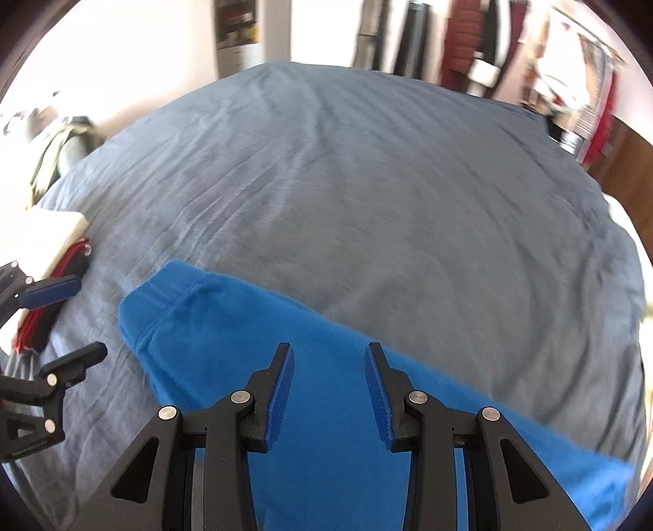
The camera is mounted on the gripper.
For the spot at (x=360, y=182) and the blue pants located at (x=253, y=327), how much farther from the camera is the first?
14.4 cm

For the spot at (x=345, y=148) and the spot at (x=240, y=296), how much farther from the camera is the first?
19.2 cm

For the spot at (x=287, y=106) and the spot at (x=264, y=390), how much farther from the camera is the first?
44.6 cm

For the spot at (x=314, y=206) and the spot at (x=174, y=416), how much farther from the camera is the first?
24.2 cm

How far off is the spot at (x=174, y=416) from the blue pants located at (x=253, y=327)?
13.3 cm

